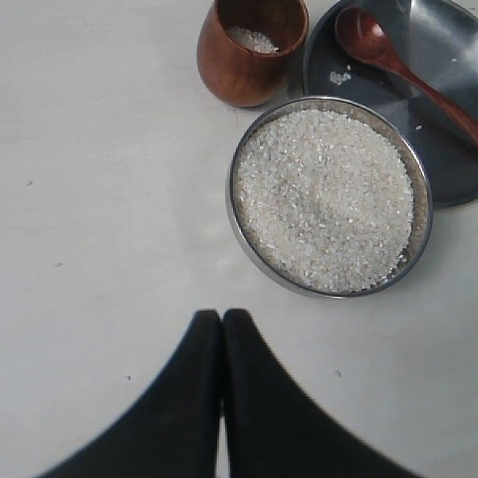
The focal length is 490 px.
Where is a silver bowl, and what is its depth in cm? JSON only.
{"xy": [353, 110], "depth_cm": 34.2}
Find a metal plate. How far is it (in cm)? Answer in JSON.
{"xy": [439, 39], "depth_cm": 44.3}
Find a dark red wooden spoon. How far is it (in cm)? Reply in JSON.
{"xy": [361, 37], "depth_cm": 42.0}
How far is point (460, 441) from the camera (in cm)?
35.1
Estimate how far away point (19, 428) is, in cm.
30.4
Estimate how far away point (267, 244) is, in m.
0.303
